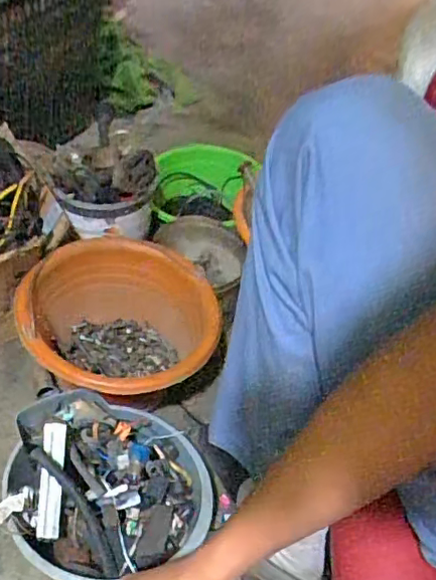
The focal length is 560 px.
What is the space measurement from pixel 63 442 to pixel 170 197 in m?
0.615

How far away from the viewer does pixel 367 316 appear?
50.5 centimetres

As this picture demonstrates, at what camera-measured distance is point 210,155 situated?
1168 mm

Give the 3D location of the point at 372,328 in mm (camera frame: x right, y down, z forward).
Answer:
(124, 38, 509)

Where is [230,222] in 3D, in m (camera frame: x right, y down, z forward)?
(0.011, -0.093, 0.957)

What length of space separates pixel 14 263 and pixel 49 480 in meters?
0.296

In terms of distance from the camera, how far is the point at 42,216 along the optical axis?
756mm

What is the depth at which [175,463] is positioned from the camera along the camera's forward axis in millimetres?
656

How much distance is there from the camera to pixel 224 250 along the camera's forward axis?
947 mm

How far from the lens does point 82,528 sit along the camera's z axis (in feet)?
1.830

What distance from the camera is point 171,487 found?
62.3cm

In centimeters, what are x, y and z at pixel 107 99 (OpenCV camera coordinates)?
(-26.4, -41.1, 140.7)

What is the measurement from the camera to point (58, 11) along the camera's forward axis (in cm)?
113.4

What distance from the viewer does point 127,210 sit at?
884mm

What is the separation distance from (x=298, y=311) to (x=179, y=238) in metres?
0.441
